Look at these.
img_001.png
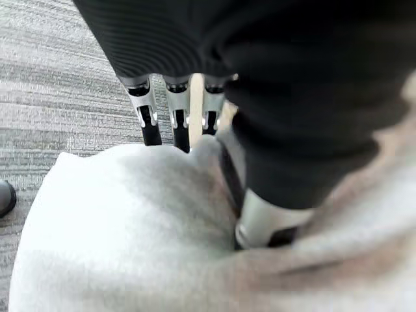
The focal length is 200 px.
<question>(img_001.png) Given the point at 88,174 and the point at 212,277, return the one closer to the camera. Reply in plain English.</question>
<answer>Pretty sure it's the point at 212,277.</answer>
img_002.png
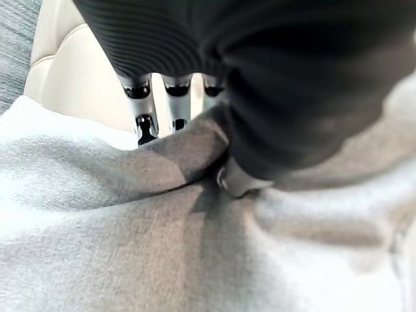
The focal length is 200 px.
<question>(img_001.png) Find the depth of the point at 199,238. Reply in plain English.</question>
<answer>Roughly 8.1 cm from the viewpoint.</answer>
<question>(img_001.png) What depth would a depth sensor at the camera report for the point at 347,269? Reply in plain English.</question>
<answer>Approximately 6.4 cm.</answer>
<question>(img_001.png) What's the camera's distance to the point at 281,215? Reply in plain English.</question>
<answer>I'd estimate 6.6 cm.</answer>
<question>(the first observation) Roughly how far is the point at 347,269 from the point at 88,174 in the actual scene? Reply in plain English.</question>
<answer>13.6 cm or so.</answer>
